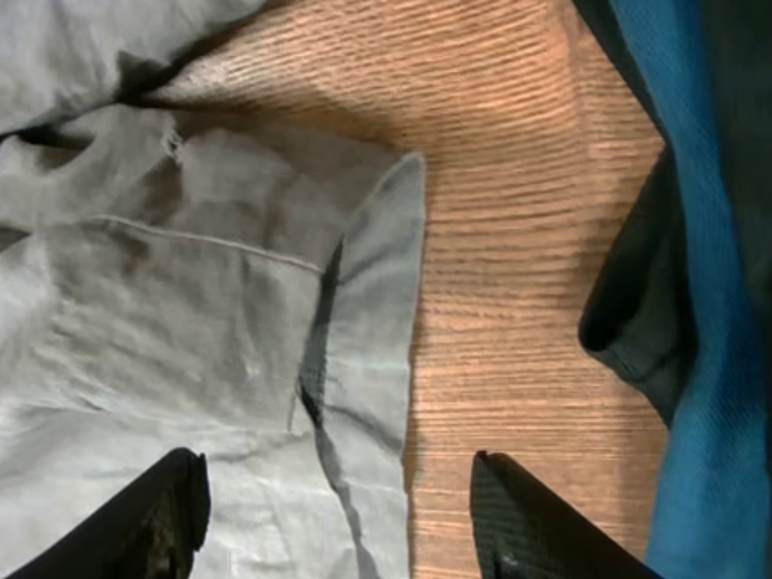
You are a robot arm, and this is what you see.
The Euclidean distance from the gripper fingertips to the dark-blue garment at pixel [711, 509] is 111 mm.
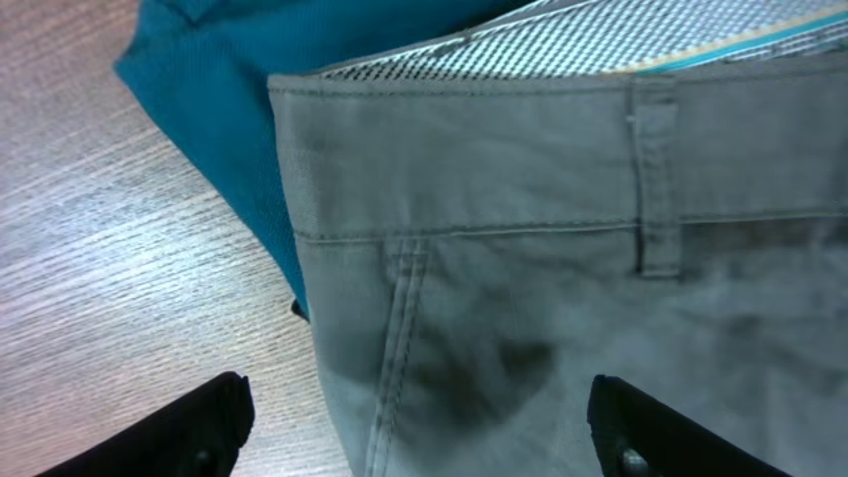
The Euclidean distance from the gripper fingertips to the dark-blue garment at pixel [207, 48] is 117 mm.
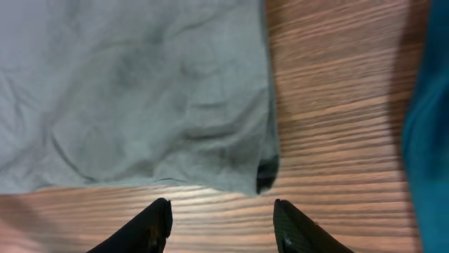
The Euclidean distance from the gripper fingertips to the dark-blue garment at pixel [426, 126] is 117 mm.
